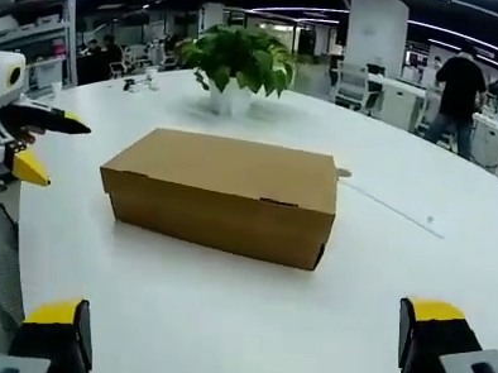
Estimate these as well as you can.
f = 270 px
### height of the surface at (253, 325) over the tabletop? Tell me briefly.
It's 0.0in up.

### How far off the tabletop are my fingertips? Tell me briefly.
I'd estimate 5.2in.

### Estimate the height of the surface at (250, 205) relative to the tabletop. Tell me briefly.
Its height is 3.2in.

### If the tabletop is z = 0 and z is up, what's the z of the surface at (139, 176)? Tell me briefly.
It's 3.5in up.

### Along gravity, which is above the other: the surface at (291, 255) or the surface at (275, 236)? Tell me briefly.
It's the surface at (275, 236).

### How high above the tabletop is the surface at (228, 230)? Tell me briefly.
It's 1.5in up.

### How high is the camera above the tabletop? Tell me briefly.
The camera is at 9.7in.

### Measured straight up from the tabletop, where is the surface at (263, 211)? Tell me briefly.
Its height is 3.1in.

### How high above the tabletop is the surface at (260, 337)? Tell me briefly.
Its height is 0.0in.

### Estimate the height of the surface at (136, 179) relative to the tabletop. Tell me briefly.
Its height is 3.3in.

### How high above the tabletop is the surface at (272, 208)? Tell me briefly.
Its height is 3.3in.

